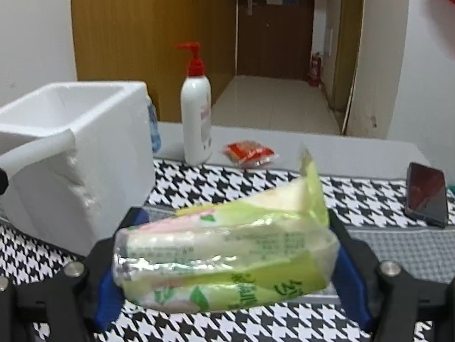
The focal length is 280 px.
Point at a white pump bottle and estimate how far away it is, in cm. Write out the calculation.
Position in the image: (195, 119)
Endpoints: (194, 42), (198, 165)
Size in the image = sqrt((198 - 194)**2 + (165 - 42)**2) = 123 px
Actual size ~ 20.0 cm
Depth = focal length * actual size / size in the image = 280 * 20.0 / 123 = 45.5 cm
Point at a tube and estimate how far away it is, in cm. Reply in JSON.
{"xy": [31, 154], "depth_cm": 15.4}
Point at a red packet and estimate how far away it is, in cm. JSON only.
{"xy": [249, 154], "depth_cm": 46.9}
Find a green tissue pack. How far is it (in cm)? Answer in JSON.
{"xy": [225, 258], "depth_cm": 7.9}
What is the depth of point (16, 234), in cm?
29.3
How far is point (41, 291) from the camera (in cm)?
6.1
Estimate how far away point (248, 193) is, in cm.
41.1
